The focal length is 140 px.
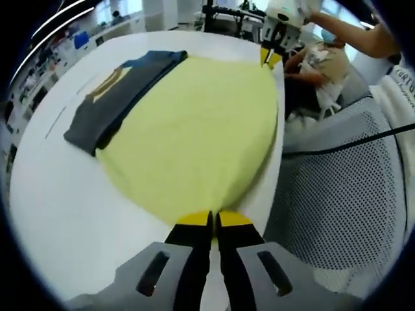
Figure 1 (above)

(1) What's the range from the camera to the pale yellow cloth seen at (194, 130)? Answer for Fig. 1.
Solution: The range from the camera to the pale yellow cloth seen at (194, 130) is 19.5 centimeters.
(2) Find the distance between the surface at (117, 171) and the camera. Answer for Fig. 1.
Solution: The camera is separated from the surface at (117, 171) by 16.1 centimeters.
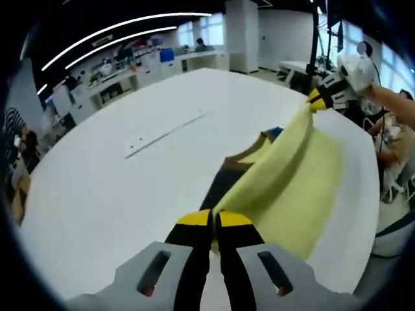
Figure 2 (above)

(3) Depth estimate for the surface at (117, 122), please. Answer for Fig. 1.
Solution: The distance from the camera to the surface at (117, 122) is 18.9 centimeters.
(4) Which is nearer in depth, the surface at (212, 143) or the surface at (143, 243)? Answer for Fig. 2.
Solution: Between the surface at (212, 143) and the surface at (143, 243), the lens is nearest to the surface at (143, 243).
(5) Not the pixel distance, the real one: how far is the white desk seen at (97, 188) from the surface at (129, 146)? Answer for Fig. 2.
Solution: Going straight from the white desk seen at (97, 188) to the surface at (129, 146) covers 13.9 centimeters.
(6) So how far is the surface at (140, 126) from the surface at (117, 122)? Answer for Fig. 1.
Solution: The estimated distance from the surface at (117, 122) to the surface at (140, 126) is 4.9 centimeters.
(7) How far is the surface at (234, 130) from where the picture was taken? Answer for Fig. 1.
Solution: In camera coordinates, the surface at (234, 130) has a depth of 19.5 centimeters.
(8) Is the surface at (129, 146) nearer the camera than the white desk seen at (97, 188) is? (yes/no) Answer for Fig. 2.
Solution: No
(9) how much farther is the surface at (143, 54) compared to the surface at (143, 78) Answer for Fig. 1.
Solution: Behind the surface at (143, 78), at a greater camera distance, sits the surface at (143, 54), by 8.4 centimeters.
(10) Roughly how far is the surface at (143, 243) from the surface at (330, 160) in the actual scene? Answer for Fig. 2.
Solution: Measured point to point, the surface at (143, 243) and the surface at (330, 160) are 39.0 centimeters apart.
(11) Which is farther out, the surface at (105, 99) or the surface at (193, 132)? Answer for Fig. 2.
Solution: From the camera's viewpoint, the farther of the surface at (105, 99) and the surface at (193, 132) is the surface at (105, 99).
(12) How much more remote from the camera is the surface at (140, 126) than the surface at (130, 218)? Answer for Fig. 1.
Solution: The range offset of the surface at (140, 126) beyond the surface at (130, 218) is 6.2 centimeters.
